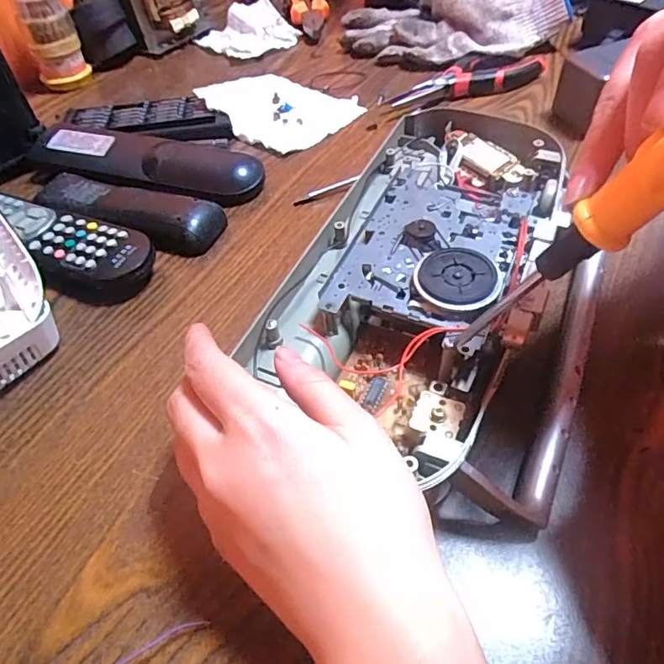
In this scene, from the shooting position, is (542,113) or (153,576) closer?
(153,576)

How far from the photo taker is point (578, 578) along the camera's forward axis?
0.22 meters

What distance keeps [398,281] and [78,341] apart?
0.20m

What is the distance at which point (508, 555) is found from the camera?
0.751ft

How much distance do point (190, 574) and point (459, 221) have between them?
226 mm

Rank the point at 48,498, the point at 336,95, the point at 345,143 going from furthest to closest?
1. the point at 336,95
2. the point at 345,143
3. the point at 48,498

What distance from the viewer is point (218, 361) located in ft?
0.62

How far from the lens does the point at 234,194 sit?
1.309ft

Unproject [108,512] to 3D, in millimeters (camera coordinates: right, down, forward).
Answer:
(-108, 87, 252)

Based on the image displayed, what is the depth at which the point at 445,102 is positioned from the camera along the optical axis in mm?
482

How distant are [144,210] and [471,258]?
24.1 cm

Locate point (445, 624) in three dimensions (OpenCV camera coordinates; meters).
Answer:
(0.034, 0.086, 0.154)

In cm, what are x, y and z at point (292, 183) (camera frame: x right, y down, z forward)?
(-3.1, -11.9, 42.0)

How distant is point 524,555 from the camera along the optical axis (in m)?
0.23

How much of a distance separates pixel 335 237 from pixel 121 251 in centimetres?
14.2

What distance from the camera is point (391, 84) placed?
0.51m

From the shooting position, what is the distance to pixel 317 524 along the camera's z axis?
0.16 metres

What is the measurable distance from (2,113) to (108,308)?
20.3 centimetres

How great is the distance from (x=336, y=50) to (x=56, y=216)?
0.36 meters

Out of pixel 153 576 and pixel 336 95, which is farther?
pixel 336 95

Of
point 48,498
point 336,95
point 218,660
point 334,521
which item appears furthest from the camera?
point 336,95

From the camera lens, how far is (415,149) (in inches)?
14.46

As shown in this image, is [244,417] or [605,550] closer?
[244,417]
